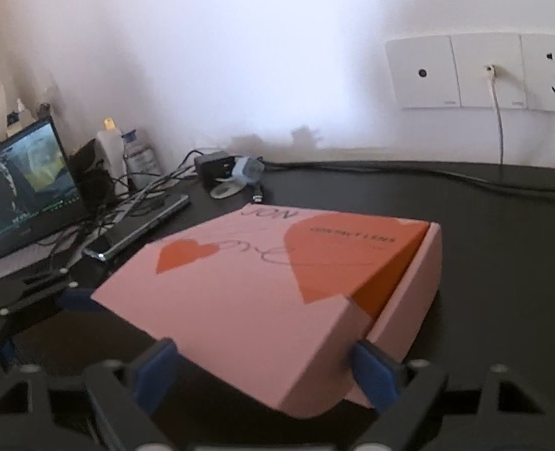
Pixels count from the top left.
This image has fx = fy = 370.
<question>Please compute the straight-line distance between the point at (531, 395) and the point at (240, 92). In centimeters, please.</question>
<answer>approximately 59.1 cm</answer>
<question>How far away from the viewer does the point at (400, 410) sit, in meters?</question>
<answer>approximately 0.070 m</answer>
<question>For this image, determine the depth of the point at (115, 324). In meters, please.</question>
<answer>approximately 0.348 m</answer>
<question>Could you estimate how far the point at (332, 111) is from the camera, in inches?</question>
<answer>approximately 20.2 in</answer>
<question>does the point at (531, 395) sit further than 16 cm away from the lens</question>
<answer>no</answer>
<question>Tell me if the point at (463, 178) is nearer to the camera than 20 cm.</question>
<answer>no</answer>
